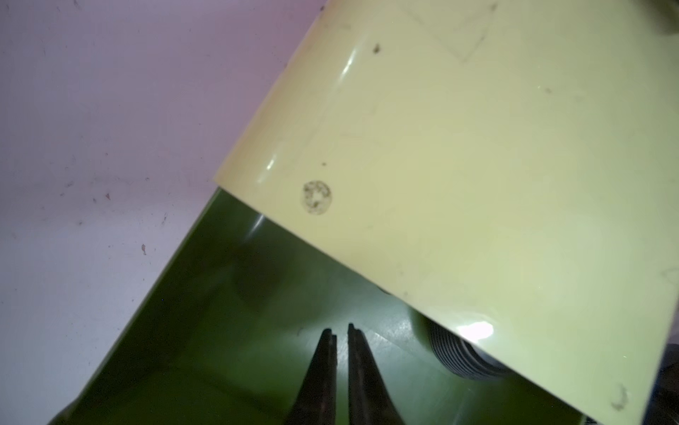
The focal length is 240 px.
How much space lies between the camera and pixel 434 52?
3.06 inches

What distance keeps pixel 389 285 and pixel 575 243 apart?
0.232ft

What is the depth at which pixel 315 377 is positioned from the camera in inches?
2.71

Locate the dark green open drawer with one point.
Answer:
[227, 331]

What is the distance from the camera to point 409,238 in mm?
76

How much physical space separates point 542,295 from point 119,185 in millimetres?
354

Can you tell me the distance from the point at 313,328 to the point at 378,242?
0.101 meters

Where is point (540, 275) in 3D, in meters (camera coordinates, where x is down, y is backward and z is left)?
(0.022, -0.083, -0.070)

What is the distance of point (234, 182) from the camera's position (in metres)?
0.070

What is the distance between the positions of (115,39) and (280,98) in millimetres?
328

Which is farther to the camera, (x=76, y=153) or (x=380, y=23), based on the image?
(x=76, y=153)

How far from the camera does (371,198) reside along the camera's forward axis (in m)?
0.075

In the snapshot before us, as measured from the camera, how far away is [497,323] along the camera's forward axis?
0.080 m

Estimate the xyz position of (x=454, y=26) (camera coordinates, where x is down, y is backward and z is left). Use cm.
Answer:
(-5.7, -7.9, -3.8)

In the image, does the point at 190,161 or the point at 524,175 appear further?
the point at 190,161

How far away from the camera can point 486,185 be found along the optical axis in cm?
8.0

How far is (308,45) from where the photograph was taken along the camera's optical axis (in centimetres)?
7.6
